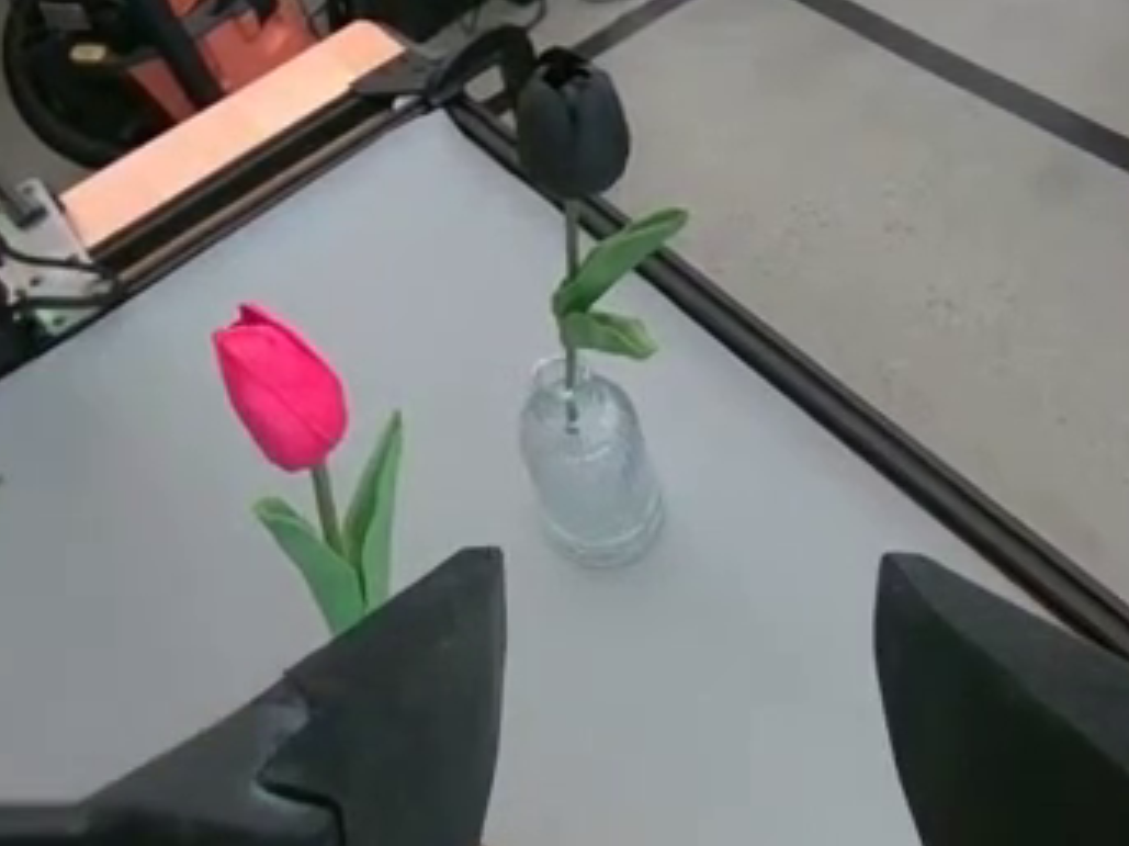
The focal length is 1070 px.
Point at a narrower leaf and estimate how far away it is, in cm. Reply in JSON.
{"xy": [370, 518], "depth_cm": 31.2}
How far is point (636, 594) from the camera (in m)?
0.55
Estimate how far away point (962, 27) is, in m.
2.12
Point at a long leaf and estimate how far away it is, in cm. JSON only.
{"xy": [617, 255], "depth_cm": 37.5}
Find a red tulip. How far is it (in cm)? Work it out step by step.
Position in the image: (281, 383)
Endpoints: (226, 330), (331, 448)
Size in the image = √((331 - 226)² + (448 - 330)²) = 158 px
Actual size ≈ 4.3 cm
Depth = focal length · actual size / size in the image = 1070 · 4.3 / 158 = 29.1 cm
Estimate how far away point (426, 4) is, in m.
2.39
